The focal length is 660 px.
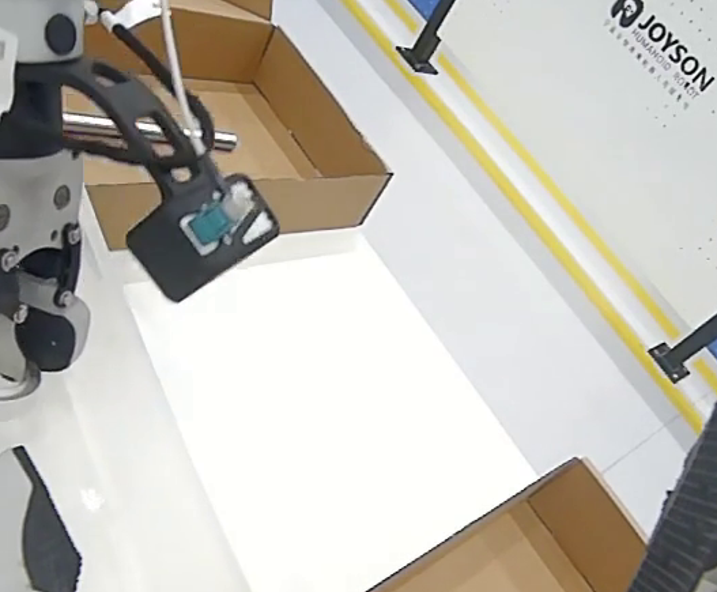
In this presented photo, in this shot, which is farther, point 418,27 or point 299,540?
point 418,27

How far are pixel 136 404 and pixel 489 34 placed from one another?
77.63 inches

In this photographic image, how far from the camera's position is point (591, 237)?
1985 millimetres

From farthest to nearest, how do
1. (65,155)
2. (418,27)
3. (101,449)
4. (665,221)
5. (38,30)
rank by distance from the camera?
(418,27) → (665,221) → (101,449) → (65,155) → (38,30)

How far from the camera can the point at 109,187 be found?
1.457ft

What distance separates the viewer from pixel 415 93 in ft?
7.07

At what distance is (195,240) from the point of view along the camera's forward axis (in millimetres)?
274

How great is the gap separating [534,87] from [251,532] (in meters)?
1.90

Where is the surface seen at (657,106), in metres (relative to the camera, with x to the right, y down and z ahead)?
(0.808, -0.507, 1.790)

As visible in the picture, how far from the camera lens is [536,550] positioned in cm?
46.4

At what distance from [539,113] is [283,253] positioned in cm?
167.2

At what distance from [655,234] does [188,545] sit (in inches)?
72.01

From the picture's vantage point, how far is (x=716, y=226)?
5.718ft

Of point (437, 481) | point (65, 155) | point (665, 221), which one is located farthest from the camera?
point (665, 221)

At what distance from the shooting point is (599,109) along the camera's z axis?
1.90m

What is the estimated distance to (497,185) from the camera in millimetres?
2047

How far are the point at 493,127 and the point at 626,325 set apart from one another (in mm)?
754

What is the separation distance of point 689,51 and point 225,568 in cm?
186.2

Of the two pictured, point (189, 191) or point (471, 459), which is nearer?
point (189, 191)

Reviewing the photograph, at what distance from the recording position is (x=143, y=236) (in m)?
0.28

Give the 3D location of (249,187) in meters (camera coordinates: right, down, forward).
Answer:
(-0.049, -0.045, 0.297)

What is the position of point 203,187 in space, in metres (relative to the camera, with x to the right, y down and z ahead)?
(-0.065, -0.043, 0.281)
